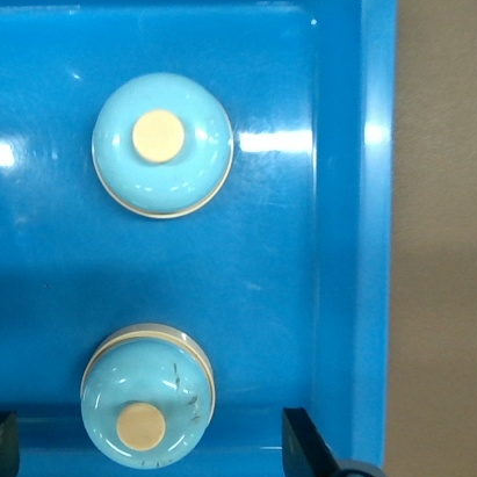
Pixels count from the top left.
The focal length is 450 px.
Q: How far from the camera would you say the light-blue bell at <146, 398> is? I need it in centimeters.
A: 18.5 centimeters
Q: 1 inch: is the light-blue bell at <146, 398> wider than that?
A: yes
